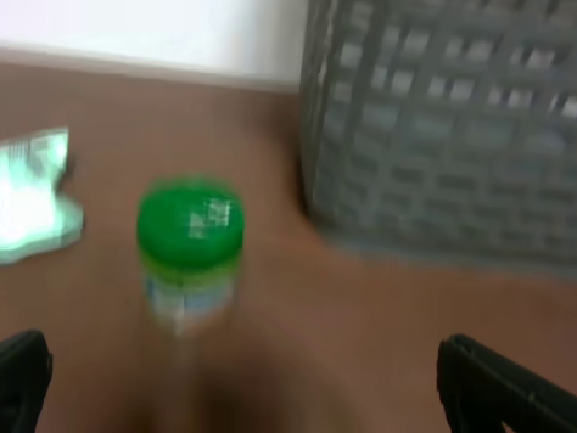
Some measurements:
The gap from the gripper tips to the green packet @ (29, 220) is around twenty-five centimetres.
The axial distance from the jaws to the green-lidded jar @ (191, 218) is fourteen centimetres.
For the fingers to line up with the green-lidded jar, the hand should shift three centimetres left.
